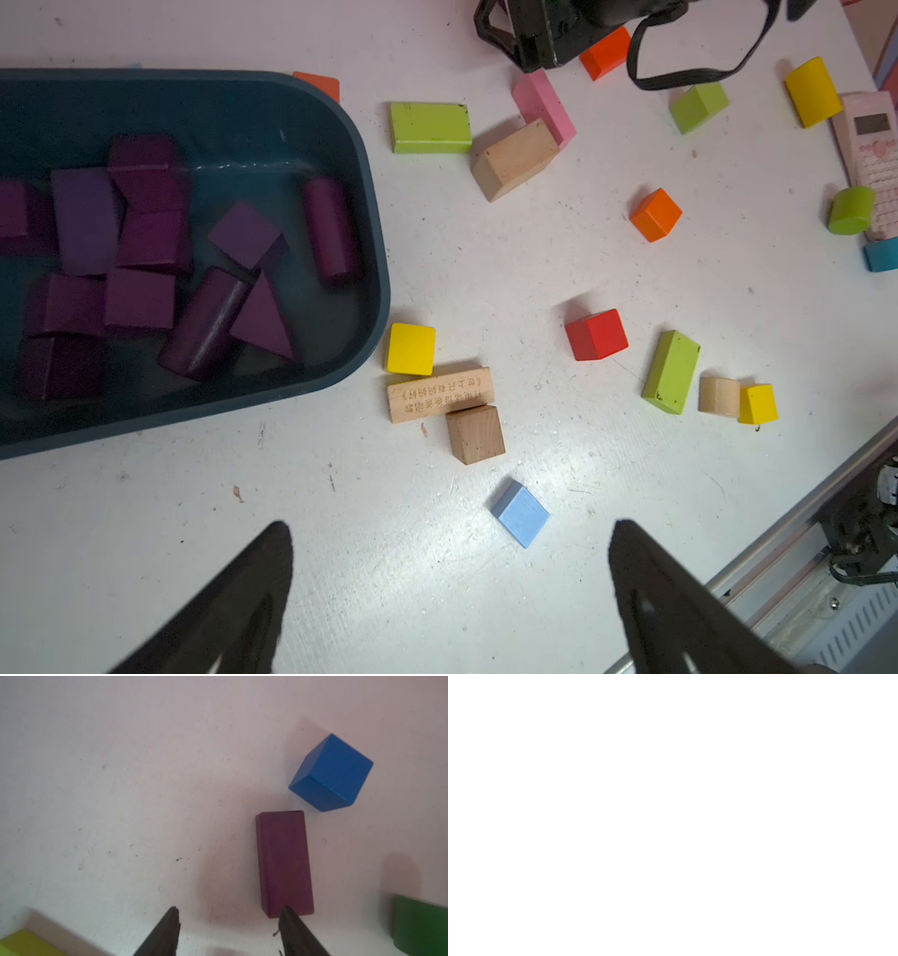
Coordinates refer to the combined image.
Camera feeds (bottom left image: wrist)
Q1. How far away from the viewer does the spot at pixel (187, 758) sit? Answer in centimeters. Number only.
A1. 13.2

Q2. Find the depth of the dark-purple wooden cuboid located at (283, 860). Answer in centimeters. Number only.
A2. 11.0

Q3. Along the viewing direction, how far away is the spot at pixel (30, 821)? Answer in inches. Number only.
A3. 4.8

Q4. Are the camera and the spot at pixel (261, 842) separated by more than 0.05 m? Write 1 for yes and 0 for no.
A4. 1

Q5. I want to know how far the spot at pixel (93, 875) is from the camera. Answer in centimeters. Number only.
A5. 12.0

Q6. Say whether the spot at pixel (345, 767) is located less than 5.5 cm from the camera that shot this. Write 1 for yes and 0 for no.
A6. 0

